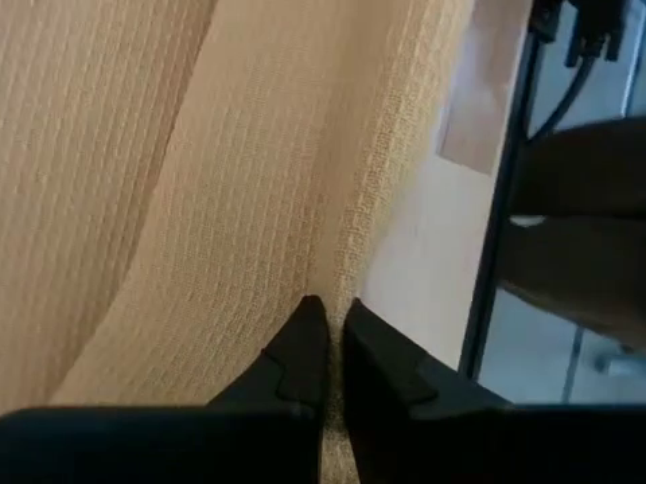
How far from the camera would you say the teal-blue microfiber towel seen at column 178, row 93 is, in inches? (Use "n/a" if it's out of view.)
n/a
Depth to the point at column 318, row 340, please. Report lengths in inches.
3.1 in from the camera.
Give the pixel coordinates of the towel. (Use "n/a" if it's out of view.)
column 128, row 202
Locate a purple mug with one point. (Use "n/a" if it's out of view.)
n/a
